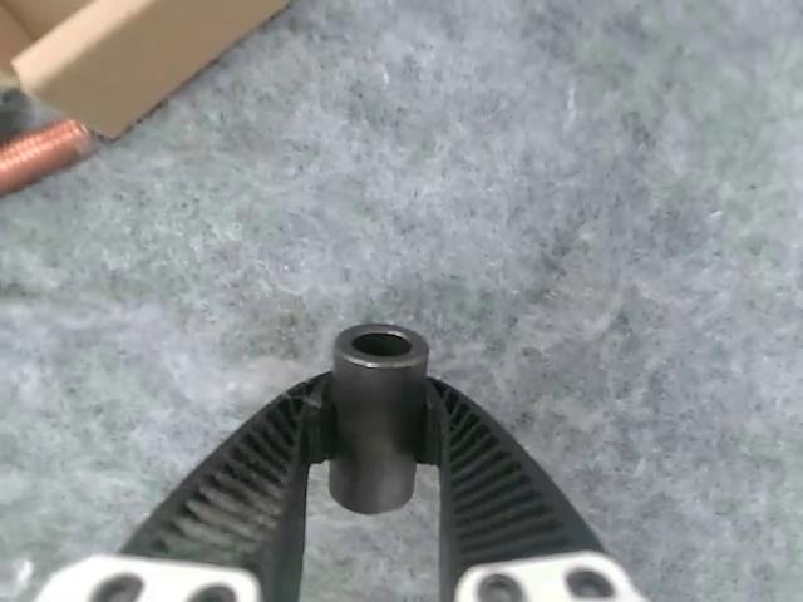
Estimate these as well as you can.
gripper aperture needed for the dark sleeve @ x=378, y=433?
17 mm
longest dimension the dark sleeve @ x=378, y=433
41 mm
which one is more distant the cardboard box @ x=139, y=52 or the copper bolt @ x=44, y=153
the copper bolt
